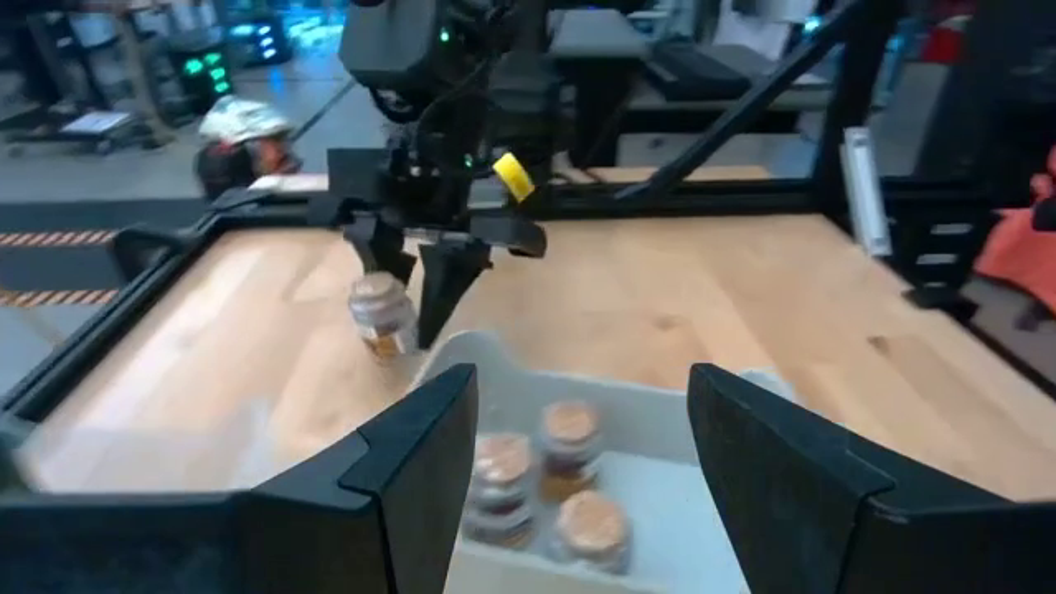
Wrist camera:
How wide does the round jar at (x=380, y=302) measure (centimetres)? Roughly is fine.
~4 cm
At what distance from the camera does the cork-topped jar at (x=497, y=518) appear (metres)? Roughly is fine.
~0.26 m
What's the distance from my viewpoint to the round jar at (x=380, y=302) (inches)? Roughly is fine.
~15 in
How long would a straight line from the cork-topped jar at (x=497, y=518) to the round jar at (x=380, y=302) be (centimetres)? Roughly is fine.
~18 cm
